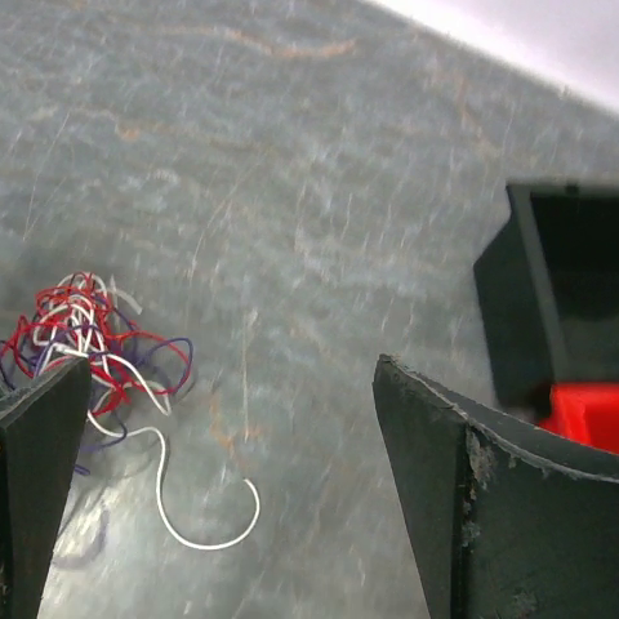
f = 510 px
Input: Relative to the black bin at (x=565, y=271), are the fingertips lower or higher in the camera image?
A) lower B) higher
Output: A
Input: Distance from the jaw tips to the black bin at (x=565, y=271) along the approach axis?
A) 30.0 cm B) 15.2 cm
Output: B
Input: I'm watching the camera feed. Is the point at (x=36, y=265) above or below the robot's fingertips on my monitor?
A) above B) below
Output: A
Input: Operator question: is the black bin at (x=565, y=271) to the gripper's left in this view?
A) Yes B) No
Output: B
